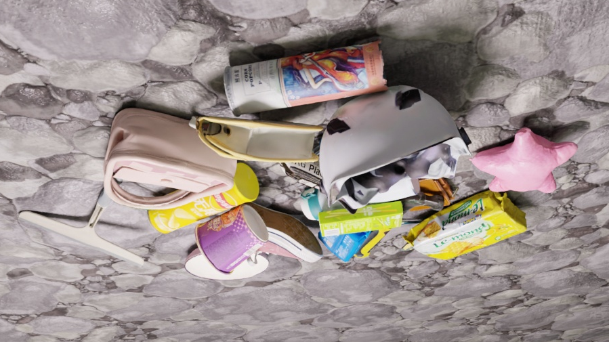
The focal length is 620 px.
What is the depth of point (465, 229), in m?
1.318
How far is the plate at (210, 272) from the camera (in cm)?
143.1
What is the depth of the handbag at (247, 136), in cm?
92.9
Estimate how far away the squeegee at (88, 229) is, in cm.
114.9
